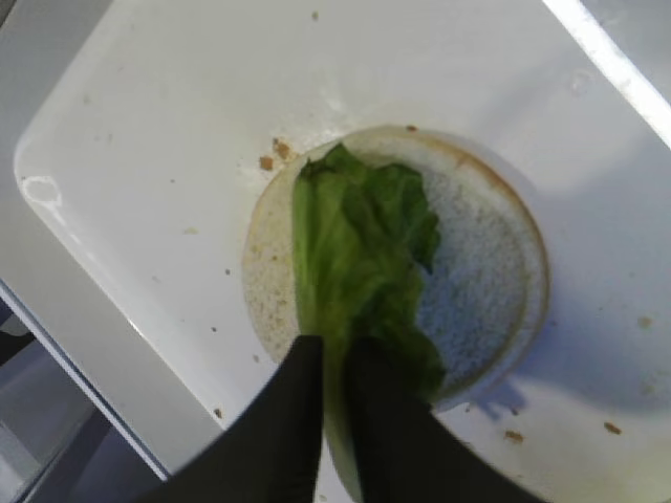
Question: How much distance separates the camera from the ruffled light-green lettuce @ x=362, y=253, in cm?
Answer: 11.5

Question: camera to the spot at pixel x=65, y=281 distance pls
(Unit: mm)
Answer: 194

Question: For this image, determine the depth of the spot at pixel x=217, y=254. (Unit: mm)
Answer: 180

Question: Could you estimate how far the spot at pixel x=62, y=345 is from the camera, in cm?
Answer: 18.3

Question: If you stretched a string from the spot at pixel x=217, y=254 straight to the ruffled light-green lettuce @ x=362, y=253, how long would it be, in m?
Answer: 0.081

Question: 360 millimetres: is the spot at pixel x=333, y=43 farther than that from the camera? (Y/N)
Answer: N.

